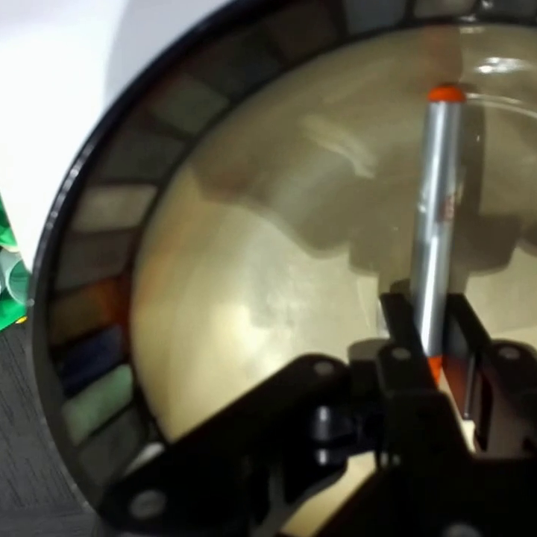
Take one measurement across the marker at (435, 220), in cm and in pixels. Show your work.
True size: about 1.0 cm
Opposite edges: (416, 218), (453, 222)
Size in the image = sqrt((453 - 416)^2 + (222 - 218)^2) = 37 px
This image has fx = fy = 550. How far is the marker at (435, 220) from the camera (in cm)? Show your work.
Distance = focal length * true size / size in the image = 550 * 1.0 / 37 = 14.9 cm
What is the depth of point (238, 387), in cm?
16.9
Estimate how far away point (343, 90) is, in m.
0.14
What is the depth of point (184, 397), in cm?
15.7
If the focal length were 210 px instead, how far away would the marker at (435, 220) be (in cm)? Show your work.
Distance = focal length * true size / size in the image = 210 * 1.0 / 37 = 5.7 cm
